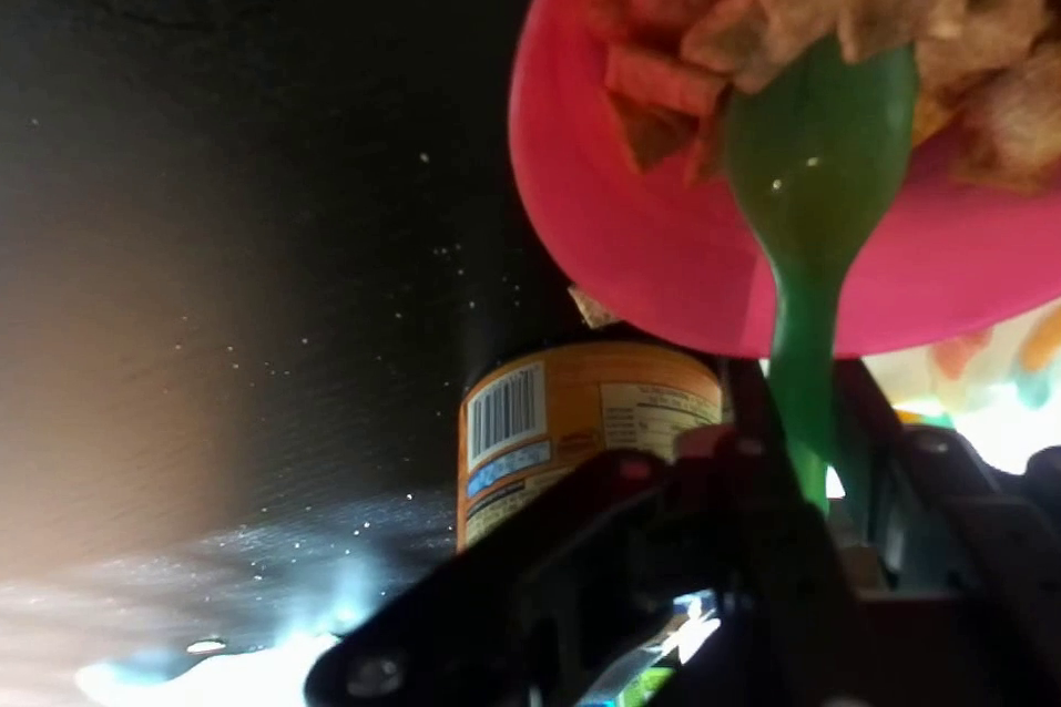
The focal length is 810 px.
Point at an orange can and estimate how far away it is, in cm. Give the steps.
Position in the image: (589, 398)
Endpoints: (457, 467), (702, 363)
Apparent size = √((702 − 457)² + (467 − 363)²) = 266 px
Real size ≈ 7.7 cm
Depth = focal length × real size / apparent size = 810 × 7.7 / 266 = 23.4 cm
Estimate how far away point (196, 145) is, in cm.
16.5
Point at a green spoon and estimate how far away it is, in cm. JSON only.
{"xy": [810, 215], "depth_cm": 14.0}
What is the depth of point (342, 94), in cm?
15.9
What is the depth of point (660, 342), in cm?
23.6
